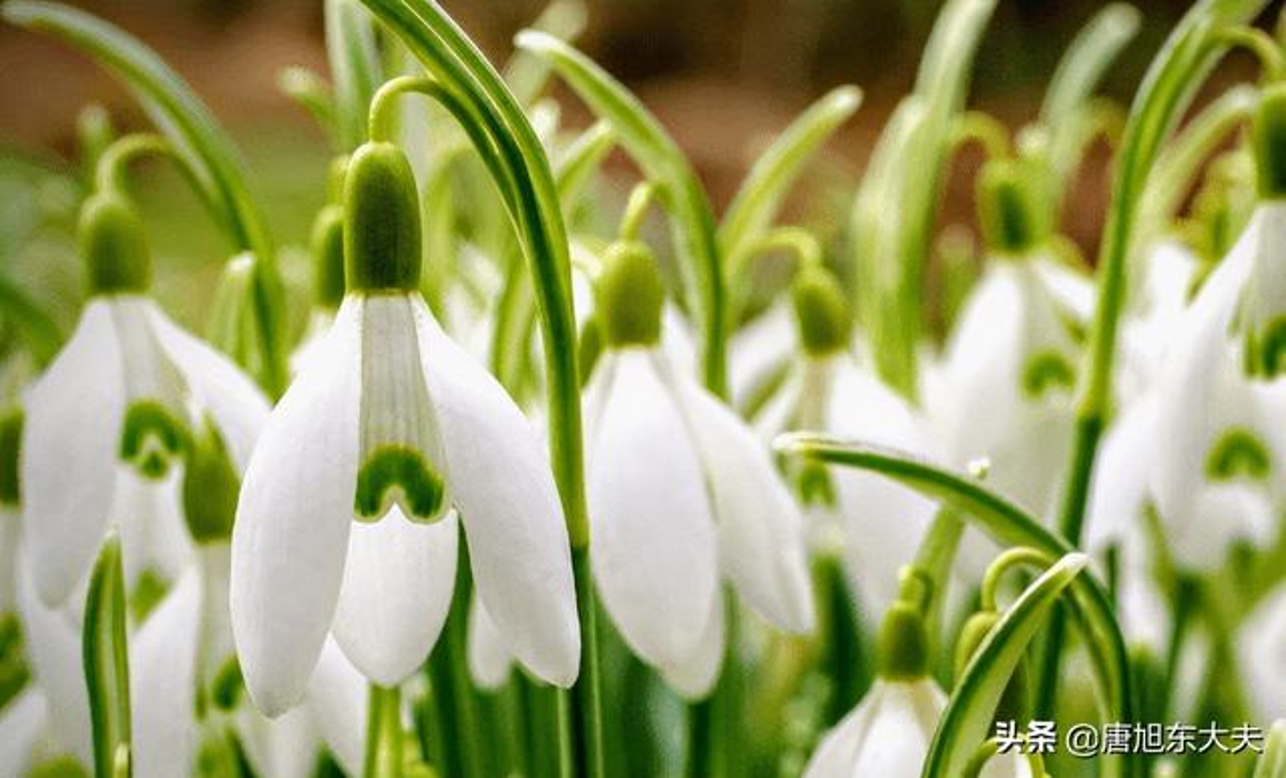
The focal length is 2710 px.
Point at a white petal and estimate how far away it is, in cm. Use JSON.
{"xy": [298, 521], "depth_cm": 14.8}
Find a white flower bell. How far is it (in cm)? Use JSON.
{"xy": [392, 485], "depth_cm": 15.3}
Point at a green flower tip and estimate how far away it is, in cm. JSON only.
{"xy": [380, 220], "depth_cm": 15.4}
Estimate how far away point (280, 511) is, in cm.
14.8
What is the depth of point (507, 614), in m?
0.15
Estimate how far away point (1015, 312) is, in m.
0.22
